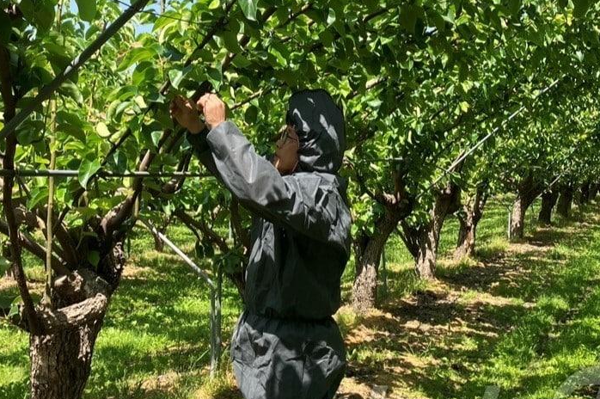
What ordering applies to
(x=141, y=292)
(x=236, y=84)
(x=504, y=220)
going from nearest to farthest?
(x=236, y=84) → (x=141, y=292) → (x=504, y=220)

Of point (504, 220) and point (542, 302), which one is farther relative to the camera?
point (504, 220)

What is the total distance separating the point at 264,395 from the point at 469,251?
1330 cm

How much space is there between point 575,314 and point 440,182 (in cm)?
293

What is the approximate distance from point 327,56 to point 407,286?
8764 millimetres

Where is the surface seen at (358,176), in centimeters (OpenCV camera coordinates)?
(57, -22, 620)

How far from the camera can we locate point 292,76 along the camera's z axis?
2.57 meters

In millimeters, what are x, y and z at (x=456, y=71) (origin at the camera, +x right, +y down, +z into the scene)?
(1199, -982, 5002)

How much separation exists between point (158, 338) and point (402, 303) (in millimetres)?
3948

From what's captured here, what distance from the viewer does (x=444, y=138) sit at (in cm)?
661

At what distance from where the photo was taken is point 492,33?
142 inches

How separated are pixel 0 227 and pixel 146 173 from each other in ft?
3.69

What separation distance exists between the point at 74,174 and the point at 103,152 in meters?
0.31

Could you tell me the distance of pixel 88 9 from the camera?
1.47 meters

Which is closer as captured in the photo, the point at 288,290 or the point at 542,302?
the point at 288,290

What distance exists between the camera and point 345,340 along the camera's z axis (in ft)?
25.3

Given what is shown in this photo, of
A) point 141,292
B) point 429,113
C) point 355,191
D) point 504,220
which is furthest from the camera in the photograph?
point 504,220

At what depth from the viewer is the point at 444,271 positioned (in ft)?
43.3

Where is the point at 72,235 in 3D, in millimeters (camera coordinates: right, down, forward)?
(-1405, 220, 3837)

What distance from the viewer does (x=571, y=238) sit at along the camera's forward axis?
1901cm

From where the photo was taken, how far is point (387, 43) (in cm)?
279

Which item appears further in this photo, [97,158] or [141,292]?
[141,292]

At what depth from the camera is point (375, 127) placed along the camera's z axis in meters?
5.13
